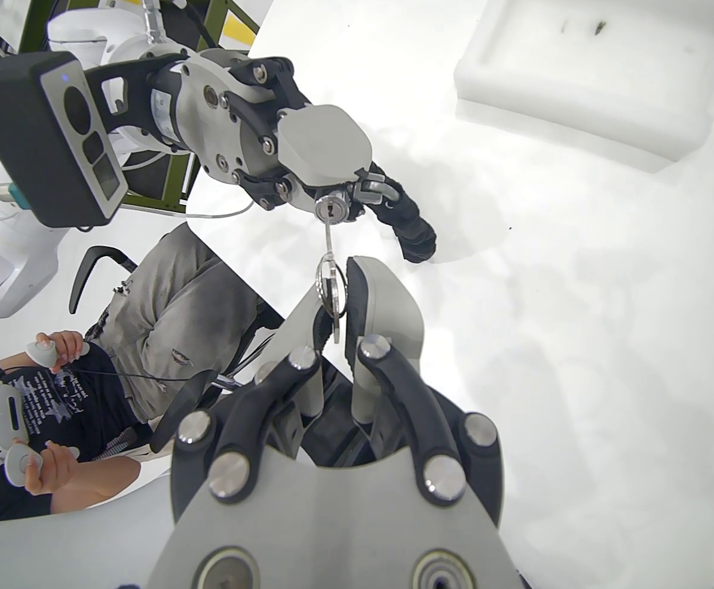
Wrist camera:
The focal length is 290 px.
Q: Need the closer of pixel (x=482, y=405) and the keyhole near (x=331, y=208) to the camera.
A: keyhole near (x=331, y=208)
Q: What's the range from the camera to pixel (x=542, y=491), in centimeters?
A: 34.9
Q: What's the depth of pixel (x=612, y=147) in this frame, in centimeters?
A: 29.2
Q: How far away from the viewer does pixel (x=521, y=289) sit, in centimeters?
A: 34.6
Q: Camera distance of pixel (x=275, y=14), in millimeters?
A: 456
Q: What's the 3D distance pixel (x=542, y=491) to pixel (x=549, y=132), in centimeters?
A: 43.9
